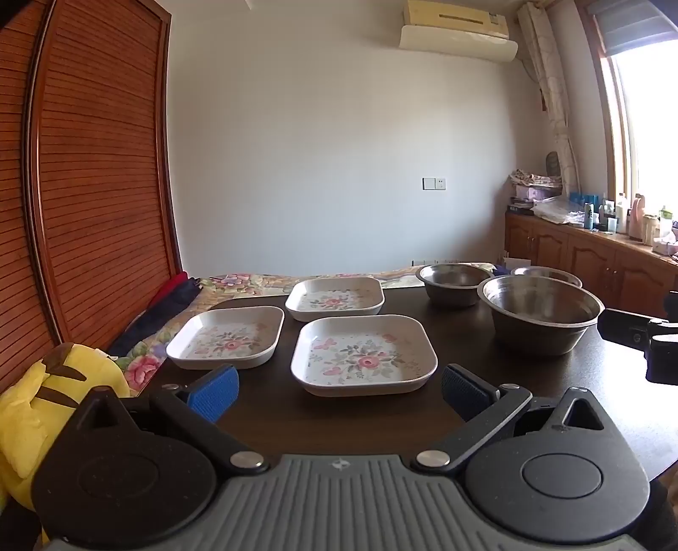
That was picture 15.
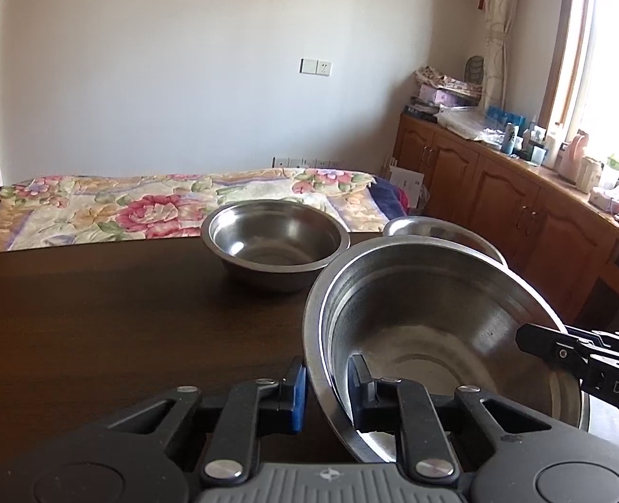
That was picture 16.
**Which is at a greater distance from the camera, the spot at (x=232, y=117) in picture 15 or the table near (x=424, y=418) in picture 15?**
the spot at (x=232, y=117) in picture 15

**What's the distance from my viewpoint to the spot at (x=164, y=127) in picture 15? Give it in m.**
1.04 m

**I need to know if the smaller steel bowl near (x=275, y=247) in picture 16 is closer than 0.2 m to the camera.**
no

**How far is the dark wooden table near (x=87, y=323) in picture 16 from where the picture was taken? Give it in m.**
0.24 m

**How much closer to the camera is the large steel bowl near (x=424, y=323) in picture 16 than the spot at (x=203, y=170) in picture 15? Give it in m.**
1.74 m

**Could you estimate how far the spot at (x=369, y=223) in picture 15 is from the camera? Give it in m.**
2.12 m

